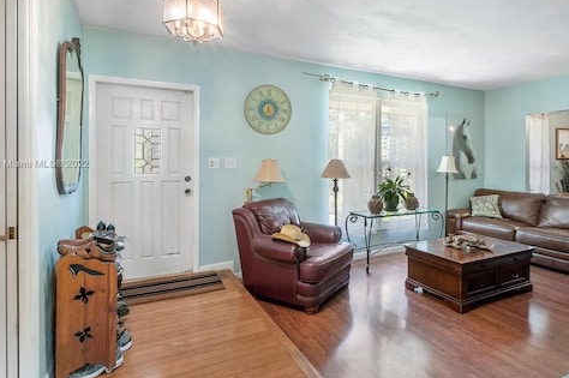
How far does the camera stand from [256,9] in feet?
8.63

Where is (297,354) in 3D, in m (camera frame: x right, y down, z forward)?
(0.09, 1.01, 2.18)

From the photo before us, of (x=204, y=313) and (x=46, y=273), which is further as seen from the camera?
(x=204, y=313)

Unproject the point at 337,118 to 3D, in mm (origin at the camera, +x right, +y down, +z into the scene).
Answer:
(677, -888, 4139)

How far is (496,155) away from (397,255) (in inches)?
95.7

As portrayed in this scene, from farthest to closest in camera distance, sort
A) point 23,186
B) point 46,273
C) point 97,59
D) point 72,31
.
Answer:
point 97,59 → point 72,31 → point 46,273 → point 23,186

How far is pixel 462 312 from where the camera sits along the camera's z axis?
2.75 meters

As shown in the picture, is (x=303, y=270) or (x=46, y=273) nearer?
(x=46, y=273)

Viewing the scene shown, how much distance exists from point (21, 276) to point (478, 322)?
289cm

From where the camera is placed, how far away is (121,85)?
3390mm

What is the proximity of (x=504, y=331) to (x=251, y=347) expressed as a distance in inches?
71.9

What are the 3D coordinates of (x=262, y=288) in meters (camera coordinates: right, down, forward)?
(-0.18, 0.87, 3.13)

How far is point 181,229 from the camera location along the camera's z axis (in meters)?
3.71

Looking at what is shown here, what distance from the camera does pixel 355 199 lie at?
428cm

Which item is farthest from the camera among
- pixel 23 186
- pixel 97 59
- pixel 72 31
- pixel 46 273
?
pixel 97 59

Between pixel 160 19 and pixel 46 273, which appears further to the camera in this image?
pixel 160 19

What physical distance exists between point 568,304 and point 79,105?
439cm

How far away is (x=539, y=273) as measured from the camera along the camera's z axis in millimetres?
3601

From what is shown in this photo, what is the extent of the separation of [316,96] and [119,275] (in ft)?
9.02

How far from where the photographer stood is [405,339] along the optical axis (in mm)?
2427

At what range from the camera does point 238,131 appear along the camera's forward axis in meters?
3.76

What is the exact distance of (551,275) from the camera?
3.52m

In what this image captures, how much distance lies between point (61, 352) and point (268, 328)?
1182mm
